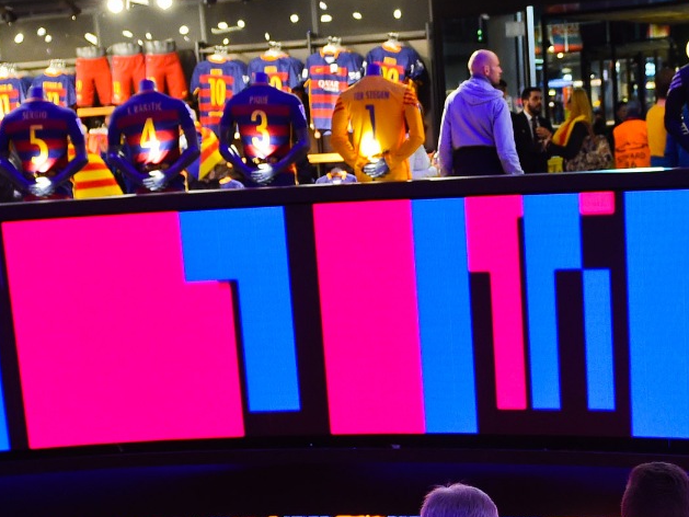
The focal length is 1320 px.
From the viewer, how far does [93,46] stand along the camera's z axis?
17.5 metres

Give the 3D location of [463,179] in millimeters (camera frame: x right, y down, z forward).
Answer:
(481, -315, 5319)

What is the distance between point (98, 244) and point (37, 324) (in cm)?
45

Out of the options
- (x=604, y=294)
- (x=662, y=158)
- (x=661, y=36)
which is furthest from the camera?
(x=661, y=36)

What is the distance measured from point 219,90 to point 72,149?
32.5 feet

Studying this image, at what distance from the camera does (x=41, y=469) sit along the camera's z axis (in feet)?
19.5

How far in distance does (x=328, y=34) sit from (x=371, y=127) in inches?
423

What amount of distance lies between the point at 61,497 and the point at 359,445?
1.37m

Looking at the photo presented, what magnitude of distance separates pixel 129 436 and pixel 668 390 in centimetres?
240

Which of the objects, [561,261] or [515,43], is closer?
[561,261]

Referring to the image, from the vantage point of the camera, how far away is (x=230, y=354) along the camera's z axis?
5.78 m

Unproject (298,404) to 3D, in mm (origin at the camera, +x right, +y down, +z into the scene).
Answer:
(-196, 635, 5731)

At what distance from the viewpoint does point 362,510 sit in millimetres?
5537

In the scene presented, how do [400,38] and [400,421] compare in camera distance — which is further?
[400,38]

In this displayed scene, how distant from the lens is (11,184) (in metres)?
6.29

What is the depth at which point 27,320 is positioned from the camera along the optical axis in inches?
232

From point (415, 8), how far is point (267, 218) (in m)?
10.7

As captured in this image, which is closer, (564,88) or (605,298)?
(605,298)

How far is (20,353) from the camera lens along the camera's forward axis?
5.92 meters

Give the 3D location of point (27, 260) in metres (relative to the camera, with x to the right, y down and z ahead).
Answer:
(-1.35, 0.01, 5.85)

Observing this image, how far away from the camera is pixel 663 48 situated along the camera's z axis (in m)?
14.6

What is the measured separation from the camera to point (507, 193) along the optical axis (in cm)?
524

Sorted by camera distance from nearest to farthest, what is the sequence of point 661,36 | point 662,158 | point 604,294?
1. point 604,294
2. point 662,158
3. point 661,36
